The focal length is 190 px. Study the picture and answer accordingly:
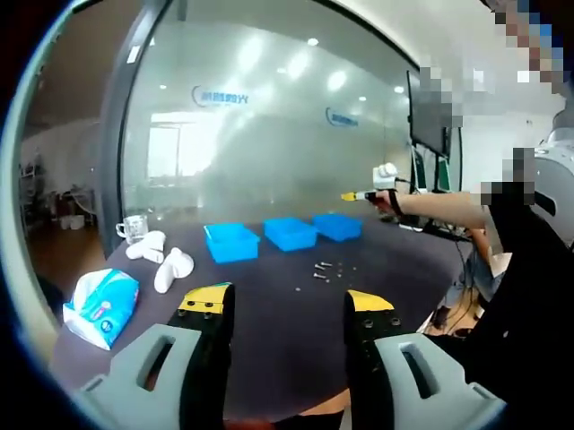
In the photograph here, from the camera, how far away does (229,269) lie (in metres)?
0.406

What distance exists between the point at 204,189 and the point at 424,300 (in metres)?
0.779

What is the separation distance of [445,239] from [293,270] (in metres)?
0.711

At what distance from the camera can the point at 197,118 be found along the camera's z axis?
61.7 centimetres

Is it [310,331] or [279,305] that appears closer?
[310,331]

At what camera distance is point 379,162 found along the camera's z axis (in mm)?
1131

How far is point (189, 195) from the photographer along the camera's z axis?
66.5 centimetres

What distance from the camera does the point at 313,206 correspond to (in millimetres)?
942

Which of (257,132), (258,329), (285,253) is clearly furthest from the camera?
(257,132)

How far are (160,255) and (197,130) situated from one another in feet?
1.616

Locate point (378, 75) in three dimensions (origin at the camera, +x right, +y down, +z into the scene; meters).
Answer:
(0.612, -0.958, 1.007)

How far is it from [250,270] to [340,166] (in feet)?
2.486

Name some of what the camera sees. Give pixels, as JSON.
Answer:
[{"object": "tissue pack", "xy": [99, 305]}, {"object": "glass mug", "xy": [133, 227]}]

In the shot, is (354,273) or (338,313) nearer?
(338,313)

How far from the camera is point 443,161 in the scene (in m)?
1.281

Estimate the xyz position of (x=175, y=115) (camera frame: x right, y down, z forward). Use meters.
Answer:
(-0.455, -0.368, 0.570)

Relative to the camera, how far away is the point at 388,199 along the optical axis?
1.655 ft

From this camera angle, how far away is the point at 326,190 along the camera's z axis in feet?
3.153
